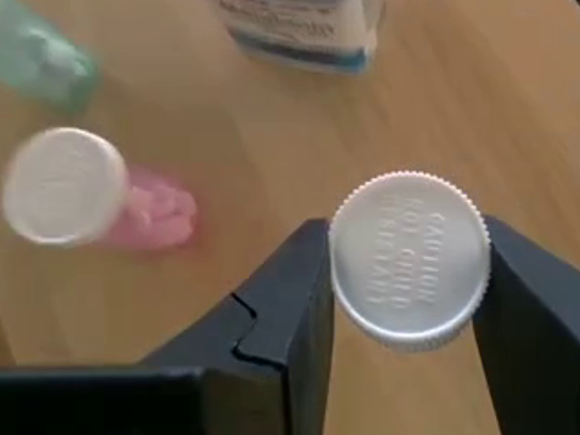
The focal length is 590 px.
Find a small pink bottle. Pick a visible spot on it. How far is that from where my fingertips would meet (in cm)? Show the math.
Where the fingertips would meet: at (404, 240), depth ≈ 10.9 cm
Small pink bottle: at (79, 201), depth ≈ 12.8 cm
Ahead = object depth − fingertip depth = 12.8 − 10.9 = 1.9 cm
Right of the fingertips ≈ -7.0 cm
Down from the fingertips ≈ -0.5 cm
Distance = √(ahead² + right² + down²) = √(1.9² + (-7.0)² + (-0.5)²) = 7.3 cm
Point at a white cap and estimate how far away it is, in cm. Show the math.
Pixel: (406, 232)
Opposite edges: (403, 174), (419, 349)
Apparent size = √((419 − 403)² + (349 − 174)²) = 176 px
Actual size ≈ 2.8 cm
Depth = focal length × actual size / apparent size = 590 × 2.8 / 176 = 9.4 cm
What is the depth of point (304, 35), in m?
0.16
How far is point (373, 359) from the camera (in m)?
0.17
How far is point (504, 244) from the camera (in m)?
0.09
